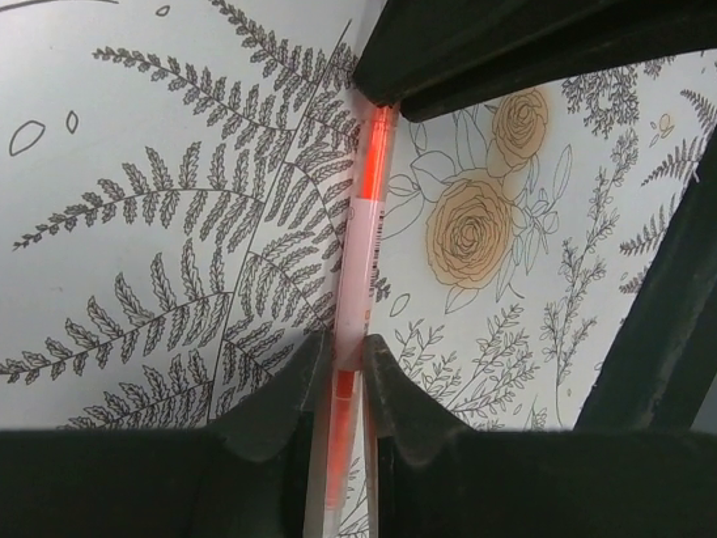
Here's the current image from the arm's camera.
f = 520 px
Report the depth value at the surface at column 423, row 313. approx. 6.8 in
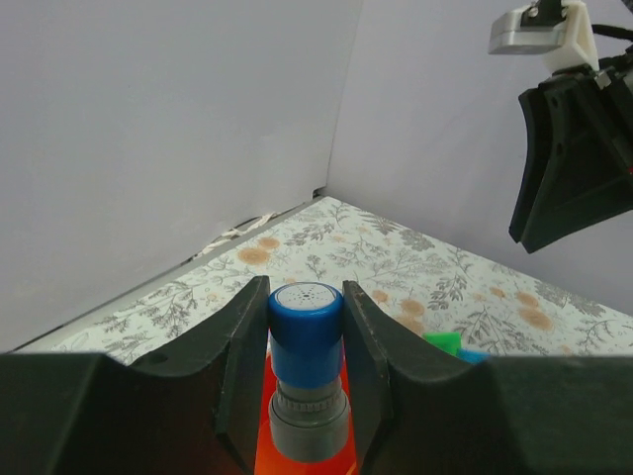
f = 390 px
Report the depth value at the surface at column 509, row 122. approx. 21.8 in
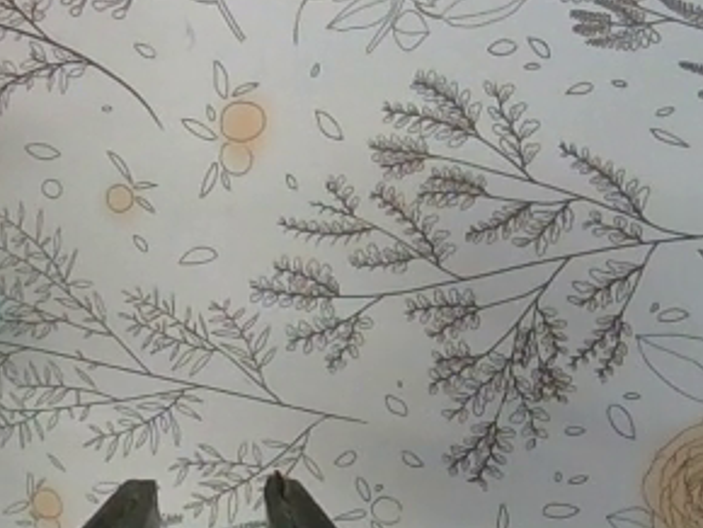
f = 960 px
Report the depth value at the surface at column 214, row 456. approx. 10.6 in
